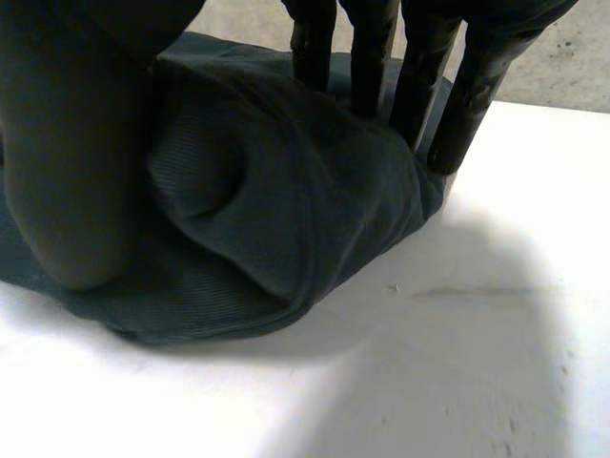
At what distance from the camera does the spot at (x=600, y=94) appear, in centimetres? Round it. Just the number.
47
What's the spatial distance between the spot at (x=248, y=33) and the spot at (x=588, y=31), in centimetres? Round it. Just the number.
57
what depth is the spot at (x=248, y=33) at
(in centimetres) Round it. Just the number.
75
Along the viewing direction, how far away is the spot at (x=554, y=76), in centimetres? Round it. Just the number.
49
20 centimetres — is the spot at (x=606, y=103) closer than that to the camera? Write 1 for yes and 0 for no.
0
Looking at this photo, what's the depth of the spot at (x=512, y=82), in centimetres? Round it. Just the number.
52
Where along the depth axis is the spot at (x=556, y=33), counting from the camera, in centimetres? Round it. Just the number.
48
